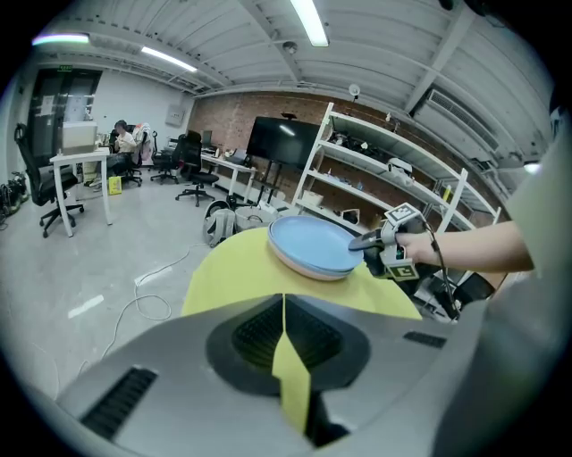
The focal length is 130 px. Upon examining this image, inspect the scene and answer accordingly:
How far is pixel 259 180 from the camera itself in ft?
7.123

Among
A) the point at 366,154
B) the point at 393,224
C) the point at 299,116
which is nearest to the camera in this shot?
the point at 393,224

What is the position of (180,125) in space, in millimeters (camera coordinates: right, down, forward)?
(-3336, -3354, 3101)

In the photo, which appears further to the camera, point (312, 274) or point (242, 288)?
point (312, 274)

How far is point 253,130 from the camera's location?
2018 mm

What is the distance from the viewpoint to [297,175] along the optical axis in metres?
2.360

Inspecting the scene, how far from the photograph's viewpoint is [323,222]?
418mm

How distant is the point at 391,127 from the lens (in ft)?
4.936

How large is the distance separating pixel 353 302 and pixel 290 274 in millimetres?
150

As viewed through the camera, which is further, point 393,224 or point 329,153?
point 329,153

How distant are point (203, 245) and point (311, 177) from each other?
1930 mm

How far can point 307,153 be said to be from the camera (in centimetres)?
177.5

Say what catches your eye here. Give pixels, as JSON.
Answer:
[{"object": "plates", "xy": [311, 248]}]

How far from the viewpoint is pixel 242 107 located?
7.990 ft

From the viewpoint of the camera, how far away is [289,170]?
94.48 inches

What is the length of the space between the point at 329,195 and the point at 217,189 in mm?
2501

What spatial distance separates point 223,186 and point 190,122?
2.879 meters

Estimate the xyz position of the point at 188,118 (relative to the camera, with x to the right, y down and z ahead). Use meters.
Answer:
(-3.153, -3.644, 3.142)
